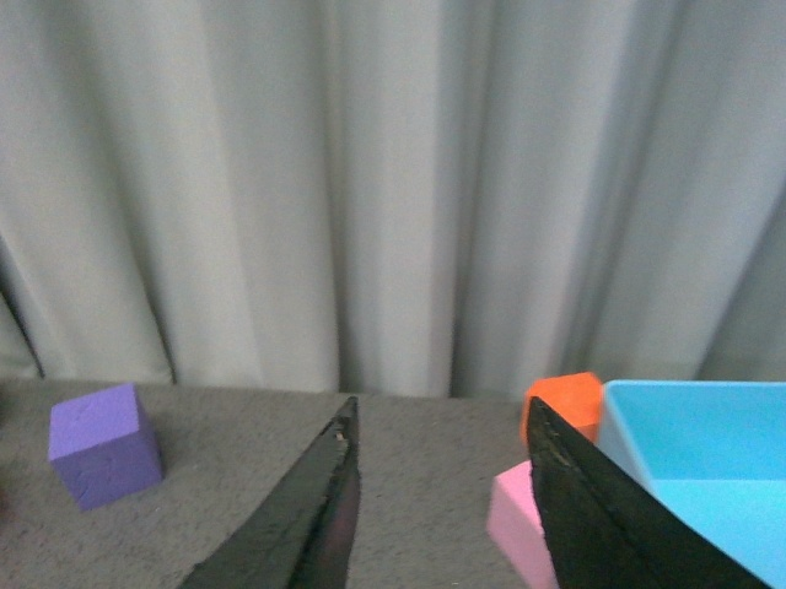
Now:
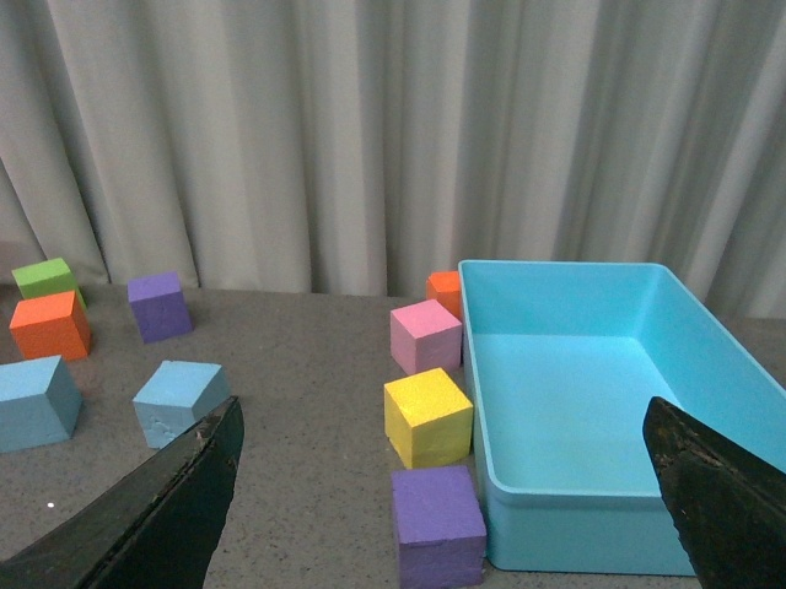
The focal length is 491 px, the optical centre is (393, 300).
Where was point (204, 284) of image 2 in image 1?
[180, 376]
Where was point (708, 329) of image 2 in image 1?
out of view
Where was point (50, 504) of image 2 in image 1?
out of view
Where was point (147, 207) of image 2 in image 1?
[86, 280]
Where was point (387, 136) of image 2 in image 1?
[467, 168]
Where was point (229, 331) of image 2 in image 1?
[220, 480]
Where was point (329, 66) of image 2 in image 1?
[384, 55]
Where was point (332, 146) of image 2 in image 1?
[380, 185]
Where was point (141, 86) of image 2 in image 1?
[60, 89]
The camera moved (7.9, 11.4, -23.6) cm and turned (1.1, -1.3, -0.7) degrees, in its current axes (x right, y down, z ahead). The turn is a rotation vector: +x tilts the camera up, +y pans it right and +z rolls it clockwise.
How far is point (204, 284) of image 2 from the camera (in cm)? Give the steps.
Match in image 1: (180, 376)
Lens distortion: small
With the camera's turn undone = (180, 376) rotated by (-1.1, 1.3, 0.7) degrees = (192, 382)
Shift in y = 382 − 284 = 98 px
Pixels from centre = 382 − 300 = 82 px
Depth = (focal length × move down − pixels from centre × move ahead) / shift = (491 × 11.4 − 82 × (-23.6)) / 98 = (5597.4 − (-1935.2)) / 98 = 7532.6 / 98 = 76.9 cm
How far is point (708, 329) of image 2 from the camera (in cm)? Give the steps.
Match in image 1: out of view, so can't triangulate
Depth ≈ 47.5 cm
